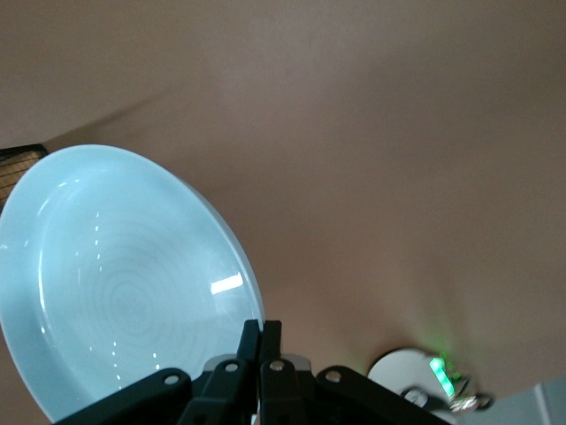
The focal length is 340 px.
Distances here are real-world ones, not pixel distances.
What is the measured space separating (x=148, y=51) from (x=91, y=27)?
0.082m

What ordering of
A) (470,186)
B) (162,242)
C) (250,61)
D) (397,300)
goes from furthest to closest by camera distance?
(397,300) → (470,186) → (250,61) → (162,242)

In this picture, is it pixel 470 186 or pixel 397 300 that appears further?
pixel 397 300

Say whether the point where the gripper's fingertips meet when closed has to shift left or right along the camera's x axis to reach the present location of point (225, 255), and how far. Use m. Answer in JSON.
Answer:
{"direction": "left", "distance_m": 0.019}

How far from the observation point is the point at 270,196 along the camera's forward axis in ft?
1.930

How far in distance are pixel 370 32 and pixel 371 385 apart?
1.772ft

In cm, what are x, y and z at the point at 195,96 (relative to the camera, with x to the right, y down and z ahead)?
(-14.0, -18.1, 52.9)

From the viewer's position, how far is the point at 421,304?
684mm

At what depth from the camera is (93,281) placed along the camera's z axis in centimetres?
20.3

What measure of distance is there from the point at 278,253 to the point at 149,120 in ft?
1.013

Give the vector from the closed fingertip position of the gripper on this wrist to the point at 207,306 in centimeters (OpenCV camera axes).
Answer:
(-3.1, -0.9, 2.1)

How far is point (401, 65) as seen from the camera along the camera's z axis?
1.763ft

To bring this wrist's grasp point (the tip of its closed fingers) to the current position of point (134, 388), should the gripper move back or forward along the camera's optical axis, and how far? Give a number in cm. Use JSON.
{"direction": "back", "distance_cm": 5.9}

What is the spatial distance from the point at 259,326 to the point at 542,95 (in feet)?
2.163

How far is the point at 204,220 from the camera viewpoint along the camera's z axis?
167 millimetres

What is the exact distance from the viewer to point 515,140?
1.938ft

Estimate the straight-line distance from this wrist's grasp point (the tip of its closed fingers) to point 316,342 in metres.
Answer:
0.571

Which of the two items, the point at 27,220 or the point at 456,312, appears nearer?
the point at 27,220

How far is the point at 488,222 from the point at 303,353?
0.441 meters

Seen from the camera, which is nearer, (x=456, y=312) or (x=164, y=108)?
(x=164, y=108)

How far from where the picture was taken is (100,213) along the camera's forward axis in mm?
186

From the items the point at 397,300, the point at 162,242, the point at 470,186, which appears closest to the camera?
the point at 162,242

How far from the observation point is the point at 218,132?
1.799 ft

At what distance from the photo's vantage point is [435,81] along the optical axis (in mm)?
549

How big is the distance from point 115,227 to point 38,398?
11.0cm

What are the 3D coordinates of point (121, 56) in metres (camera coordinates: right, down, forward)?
(-0.243, -0.234, 0.503)

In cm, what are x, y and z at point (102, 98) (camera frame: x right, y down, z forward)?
(-28.0, -17.6, 51.9)
